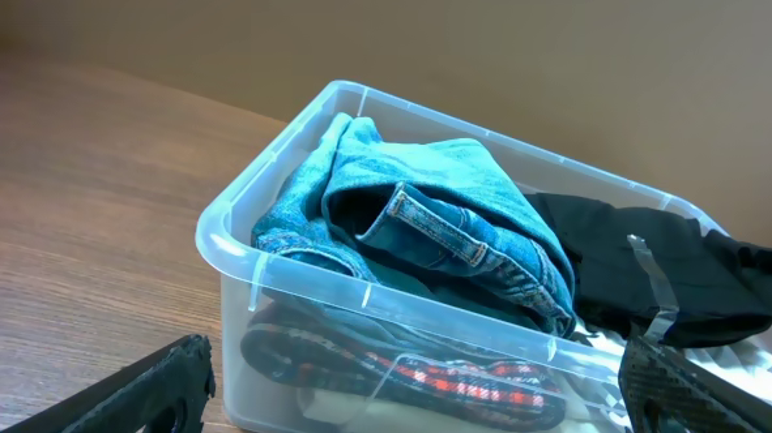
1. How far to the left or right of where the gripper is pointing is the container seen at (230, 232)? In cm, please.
8.0 cm left
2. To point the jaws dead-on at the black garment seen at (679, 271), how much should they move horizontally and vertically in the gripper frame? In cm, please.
18.4 cm right, 10.1 cm down
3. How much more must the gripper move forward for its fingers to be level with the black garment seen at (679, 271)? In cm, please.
17.8 cm
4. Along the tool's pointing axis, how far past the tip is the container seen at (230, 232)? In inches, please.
3.4 in
